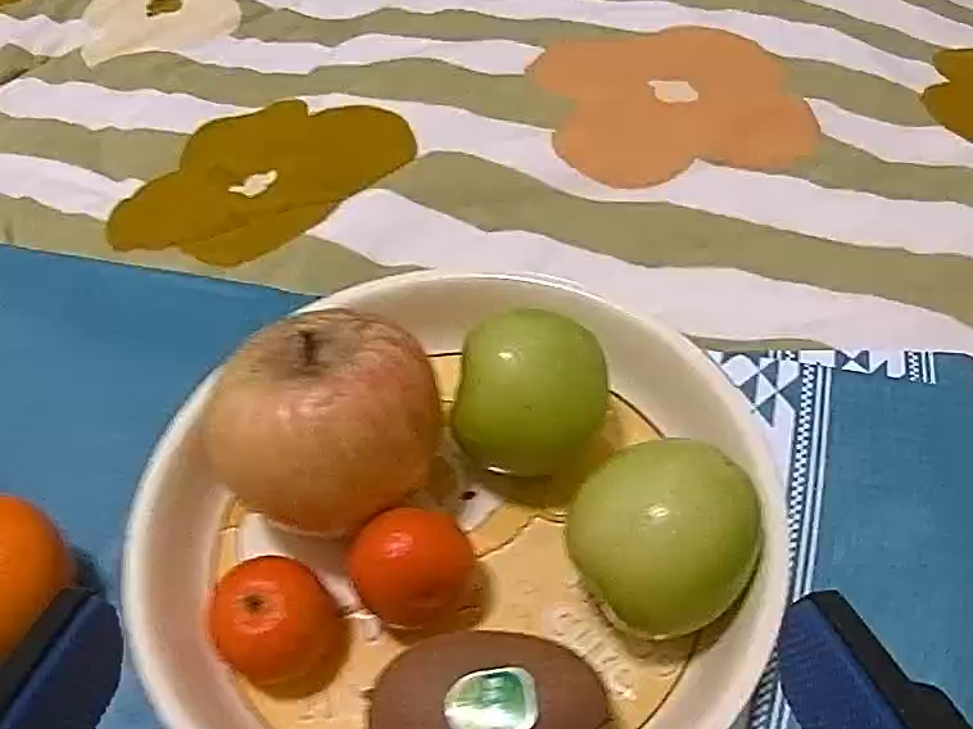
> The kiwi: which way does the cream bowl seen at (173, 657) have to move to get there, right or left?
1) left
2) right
2
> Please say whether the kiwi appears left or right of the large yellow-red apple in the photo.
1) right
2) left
1
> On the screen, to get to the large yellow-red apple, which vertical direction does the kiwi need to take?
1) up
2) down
1
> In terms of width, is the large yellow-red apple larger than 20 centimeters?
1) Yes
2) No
2
